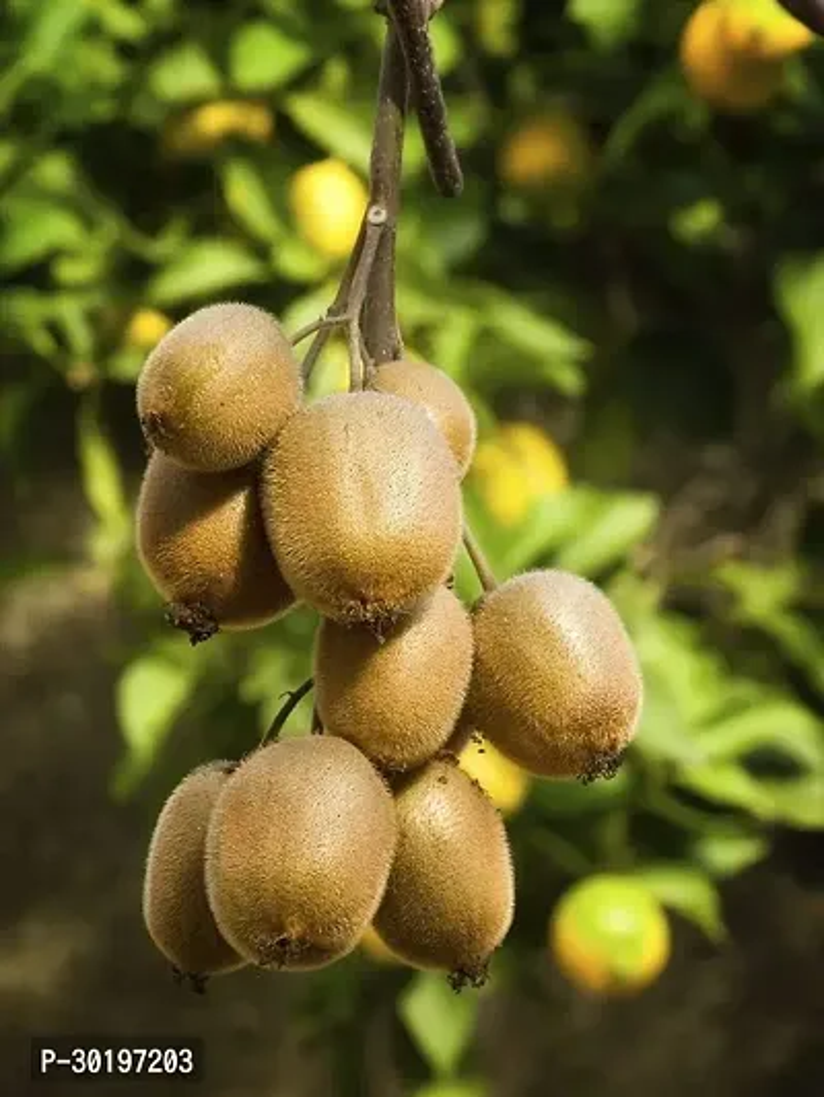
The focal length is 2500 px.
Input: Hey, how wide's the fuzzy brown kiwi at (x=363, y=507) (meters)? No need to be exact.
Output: 0.05m
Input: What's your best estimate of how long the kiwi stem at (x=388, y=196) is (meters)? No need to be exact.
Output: 0.09m
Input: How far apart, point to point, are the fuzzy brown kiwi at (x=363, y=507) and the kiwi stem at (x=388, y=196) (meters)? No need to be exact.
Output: 0.09m
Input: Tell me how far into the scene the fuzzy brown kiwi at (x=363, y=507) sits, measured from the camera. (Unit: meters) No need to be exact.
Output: 0.66m
